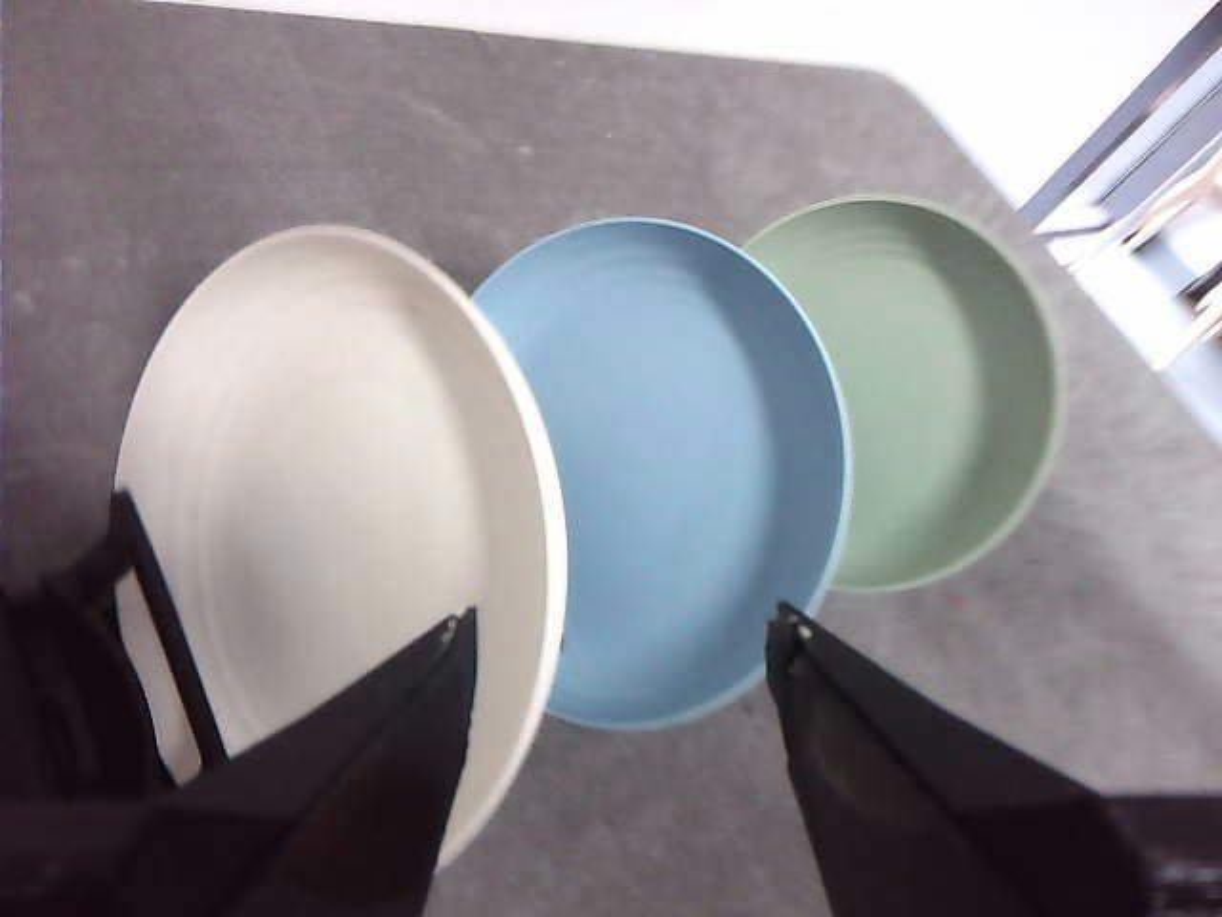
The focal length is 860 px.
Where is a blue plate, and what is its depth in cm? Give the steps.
Location: (680, 377)
Endpoints: (636, 221), (722, 704)
Apparent span = sqrt((722 - 636)**2 + (704 - 221)**2) = 491 px
True span ~ 18.8 cm
Depth = focal length * true span / apparent span = 860 * 18.8 / 491 = 32.9 cm
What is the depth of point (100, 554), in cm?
30.7
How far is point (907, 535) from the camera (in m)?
0.431
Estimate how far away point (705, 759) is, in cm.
40.4
